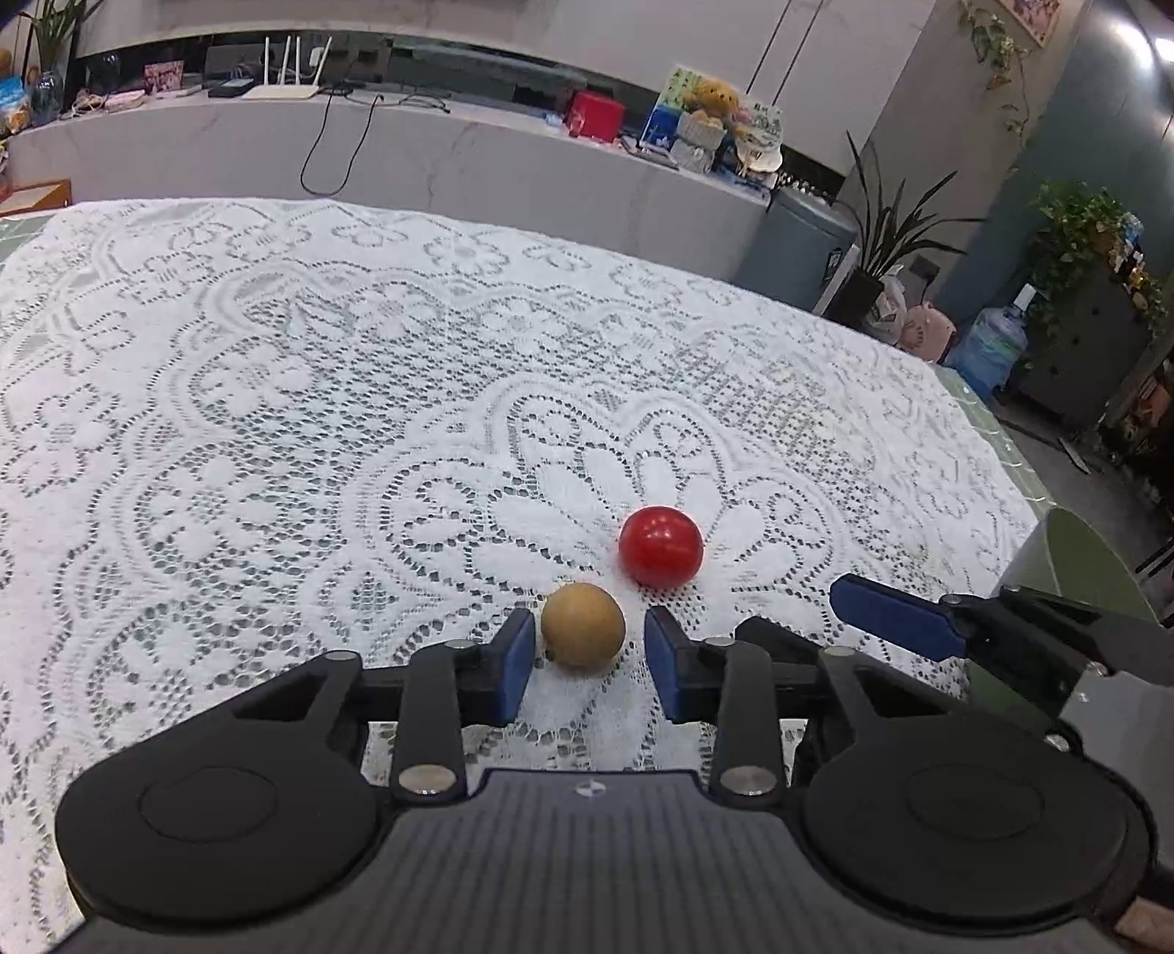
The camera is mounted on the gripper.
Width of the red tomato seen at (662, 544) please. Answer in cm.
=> My estimate is 3.1 centimeters.
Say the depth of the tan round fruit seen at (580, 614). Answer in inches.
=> About 6.4 inches from the camera.
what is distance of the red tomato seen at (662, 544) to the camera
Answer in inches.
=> 7.5 inches or so.
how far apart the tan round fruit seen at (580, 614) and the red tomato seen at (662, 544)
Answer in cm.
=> Around 4.4 centimeters.
